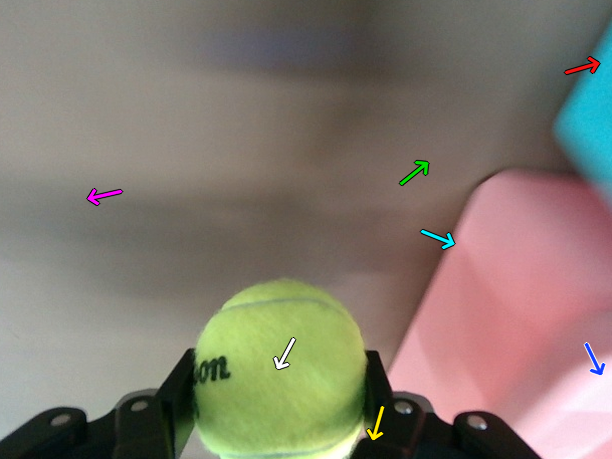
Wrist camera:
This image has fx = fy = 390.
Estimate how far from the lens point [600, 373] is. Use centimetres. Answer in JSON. {"result_cm": 9.9}
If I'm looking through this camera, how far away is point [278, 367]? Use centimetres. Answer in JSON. {"result_cm": 12.2}
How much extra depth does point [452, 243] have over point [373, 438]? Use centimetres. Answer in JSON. {"result_cm": 9.6}
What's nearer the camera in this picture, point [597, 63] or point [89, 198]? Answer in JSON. {"result": "point [597, 63]"}
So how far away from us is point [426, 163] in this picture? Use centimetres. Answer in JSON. {"result_cm": 17.0}
